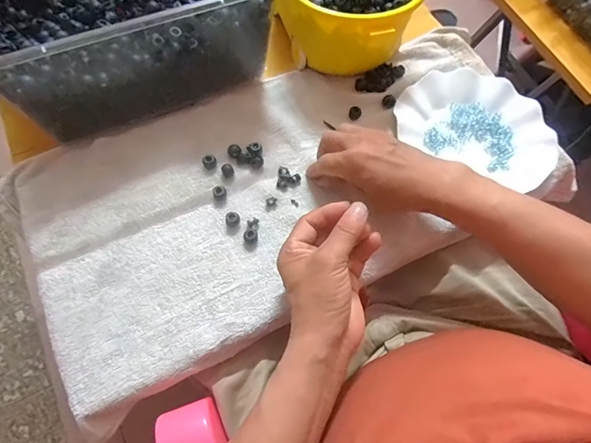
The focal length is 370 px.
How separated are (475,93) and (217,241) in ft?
1.219

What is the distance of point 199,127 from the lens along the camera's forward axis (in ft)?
1.467

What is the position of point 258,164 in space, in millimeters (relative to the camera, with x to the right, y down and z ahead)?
(-43, -65, 428)

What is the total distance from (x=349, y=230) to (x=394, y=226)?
10.2 cm

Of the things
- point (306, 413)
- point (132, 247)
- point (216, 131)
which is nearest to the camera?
point (306, 413)

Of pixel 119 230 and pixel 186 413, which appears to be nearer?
pixel 186 413

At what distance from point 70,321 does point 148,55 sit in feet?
0.897

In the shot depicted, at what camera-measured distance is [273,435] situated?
0.268m

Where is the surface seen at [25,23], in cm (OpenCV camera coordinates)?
(-28.6, -20.9, 39.5)

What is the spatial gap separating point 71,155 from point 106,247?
122 mm

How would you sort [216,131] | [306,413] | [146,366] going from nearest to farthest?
1. [306,413]
2. [146,366]
3. [216,131]

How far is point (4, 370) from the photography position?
0.788m

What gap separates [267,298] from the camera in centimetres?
36.9

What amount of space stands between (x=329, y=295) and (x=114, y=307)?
21.3cm

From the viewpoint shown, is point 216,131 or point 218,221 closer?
point 218,221

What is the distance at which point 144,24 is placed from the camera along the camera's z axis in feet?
1.095

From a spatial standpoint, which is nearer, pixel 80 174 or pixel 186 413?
pixel 186 413

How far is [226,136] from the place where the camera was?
0.444 metres

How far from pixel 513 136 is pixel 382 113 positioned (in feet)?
0.522

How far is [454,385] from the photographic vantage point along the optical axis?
27.4 cm

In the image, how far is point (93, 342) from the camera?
346 mm

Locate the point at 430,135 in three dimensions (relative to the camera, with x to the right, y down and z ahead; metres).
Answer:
(0.164, -0.104, 0.452)

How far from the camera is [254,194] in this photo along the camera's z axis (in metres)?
0.417
